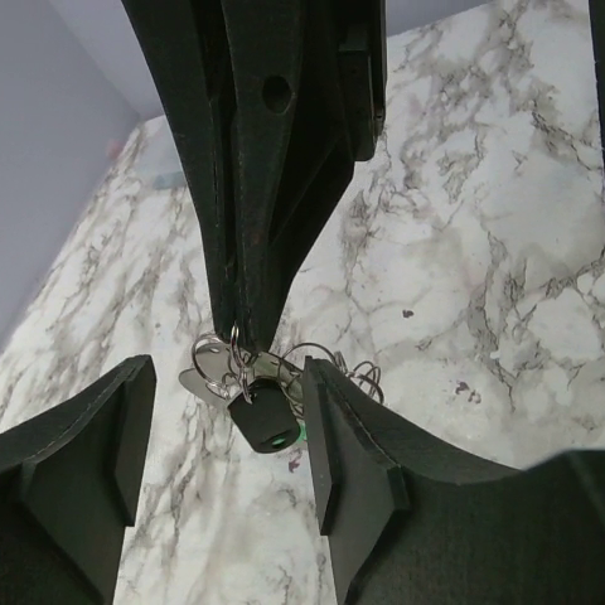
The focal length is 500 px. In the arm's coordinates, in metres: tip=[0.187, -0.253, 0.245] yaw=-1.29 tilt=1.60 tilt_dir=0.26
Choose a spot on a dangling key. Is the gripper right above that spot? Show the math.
Dangling key: pixel (266, 421)
Going straight down, the gripper lands at: (428, 558)
Gap right in the image: about -0.012 m
Gap up in the image: about 0.009 m
Image right, in the arm's axes = (cos(yaw), sin(yaw)) = (cos(-1.29), sin(-1.29)) = (0.277, -0.961)
Image up, in the arm's axes = (-sin(yaw), cos(yaw)) = (0.961, 0.277)
Move = gap right * image right + gap up * image up = -0.012 * (0.277, -0.961) + 0.009 * (0.961, 0.277) = (0.005, 0.014) m
Target = tip + move = (0.187, -0.253) + (0.005, 0.014) = (0.192, -0.239) m
Length of the move = sqrt(0.005^2 + 0.014^2) = 0.015 m
Lined up (within 0.02 m)? 0.015 < 0.02, so yes
